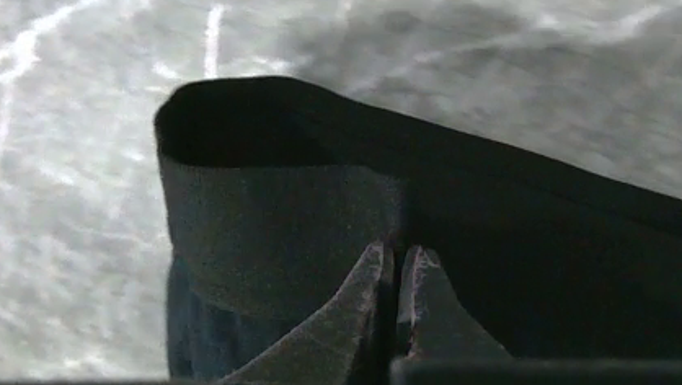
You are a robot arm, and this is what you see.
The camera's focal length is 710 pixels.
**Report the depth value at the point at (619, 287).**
18.1 centimeters

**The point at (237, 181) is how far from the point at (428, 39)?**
7.2 centimeters

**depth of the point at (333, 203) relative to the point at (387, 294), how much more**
10.2 centimeters

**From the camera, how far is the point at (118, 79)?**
29.9 centimeters

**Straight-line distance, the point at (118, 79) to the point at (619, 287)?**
21.4 centimeters

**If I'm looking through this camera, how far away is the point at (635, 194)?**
17.7 centimeters

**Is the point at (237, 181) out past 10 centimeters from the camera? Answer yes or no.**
yes

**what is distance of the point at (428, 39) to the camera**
20.4 centimeters

